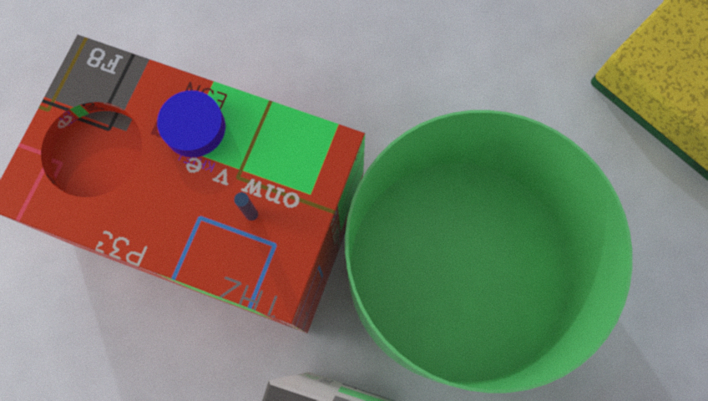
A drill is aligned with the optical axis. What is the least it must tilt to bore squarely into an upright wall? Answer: 75 degrees
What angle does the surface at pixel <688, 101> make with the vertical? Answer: 90 degrees
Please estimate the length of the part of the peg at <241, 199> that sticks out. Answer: 2.2 cm
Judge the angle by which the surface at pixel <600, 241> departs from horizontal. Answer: 90 degrees
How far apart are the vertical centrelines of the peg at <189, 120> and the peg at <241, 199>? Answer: 4.3 cm
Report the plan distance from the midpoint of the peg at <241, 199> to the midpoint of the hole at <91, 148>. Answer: 6.9 cm
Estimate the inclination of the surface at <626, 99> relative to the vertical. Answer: 3 degrees
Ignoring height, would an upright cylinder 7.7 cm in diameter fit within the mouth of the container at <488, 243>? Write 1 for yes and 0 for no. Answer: 1
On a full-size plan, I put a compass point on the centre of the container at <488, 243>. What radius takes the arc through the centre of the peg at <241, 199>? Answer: 9.2 cm
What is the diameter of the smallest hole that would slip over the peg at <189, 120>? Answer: 2.5 cm
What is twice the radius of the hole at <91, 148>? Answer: 4.0 cm
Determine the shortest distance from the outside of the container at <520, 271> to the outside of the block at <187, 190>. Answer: 0.4 cm
